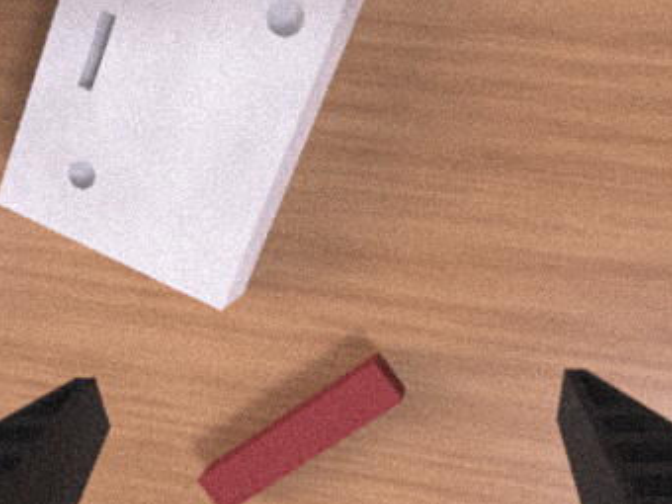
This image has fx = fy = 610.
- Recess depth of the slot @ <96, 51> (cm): 0.7 centimeters
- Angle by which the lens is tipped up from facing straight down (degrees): 16 deg
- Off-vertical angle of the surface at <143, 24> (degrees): 90 deg
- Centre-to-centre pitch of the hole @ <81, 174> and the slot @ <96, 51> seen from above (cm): 4.0 centimeters
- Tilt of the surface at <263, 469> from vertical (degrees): 90 deg
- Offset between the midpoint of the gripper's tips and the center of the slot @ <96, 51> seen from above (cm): 11.7 centimeters
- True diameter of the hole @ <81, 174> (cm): 1.0 centimeters
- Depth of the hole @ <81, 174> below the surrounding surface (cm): 0.4 centimeters
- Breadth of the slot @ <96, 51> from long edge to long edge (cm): 0.5 centimeters
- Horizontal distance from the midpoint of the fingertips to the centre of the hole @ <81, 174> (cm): 10.7 centimeters
